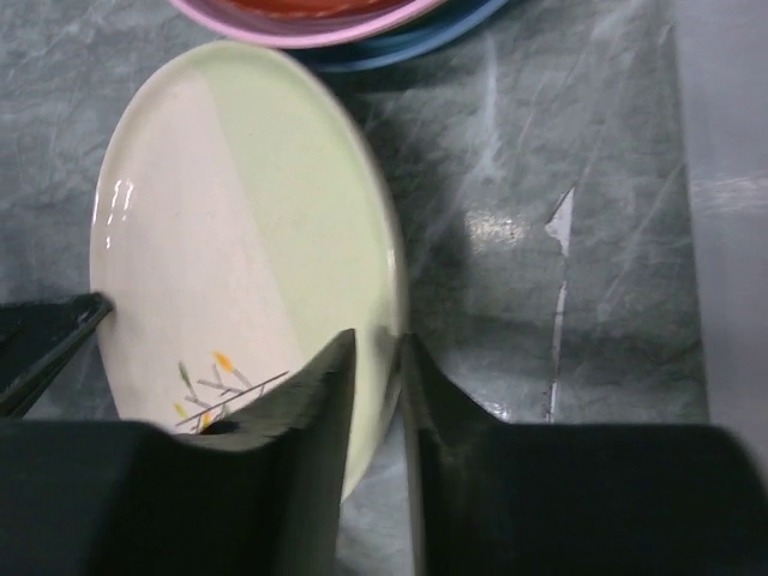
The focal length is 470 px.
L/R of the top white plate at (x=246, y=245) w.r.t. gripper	Left
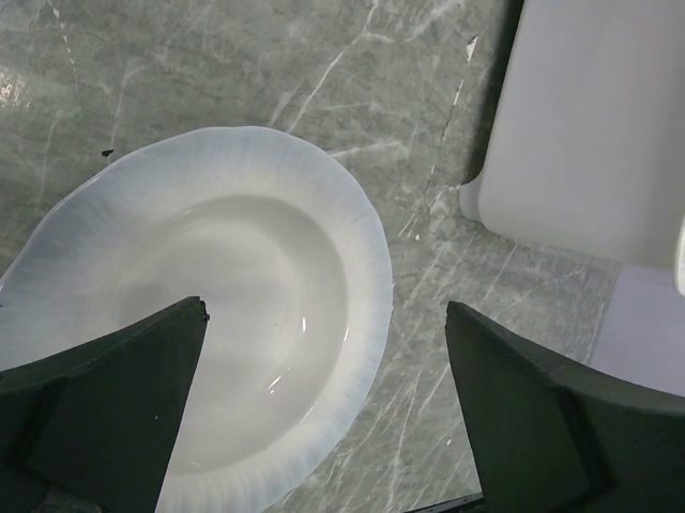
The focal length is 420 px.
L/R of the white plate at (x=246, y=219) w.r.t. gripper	Left
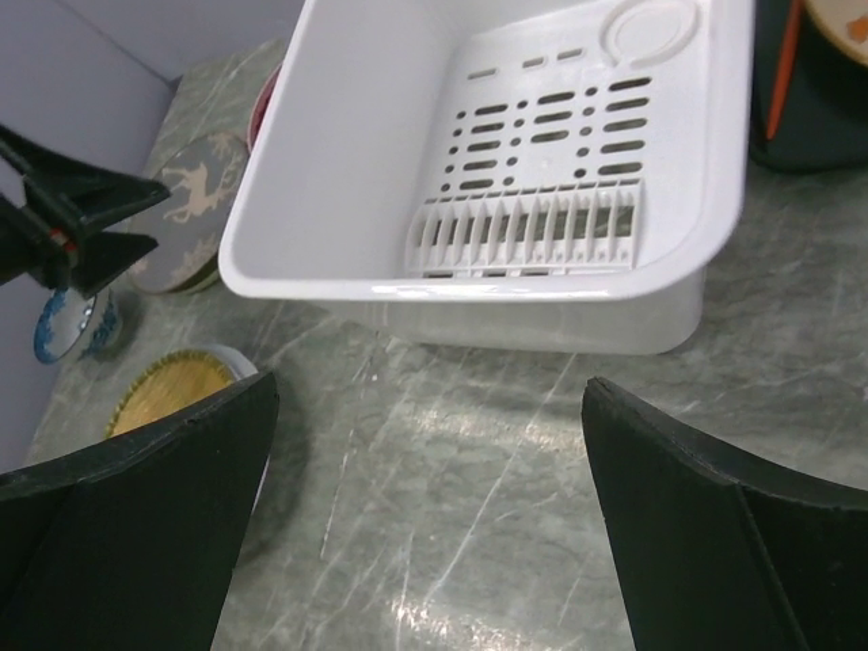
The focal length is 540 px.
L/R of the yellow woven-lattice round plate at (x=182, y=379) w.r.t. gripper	Left
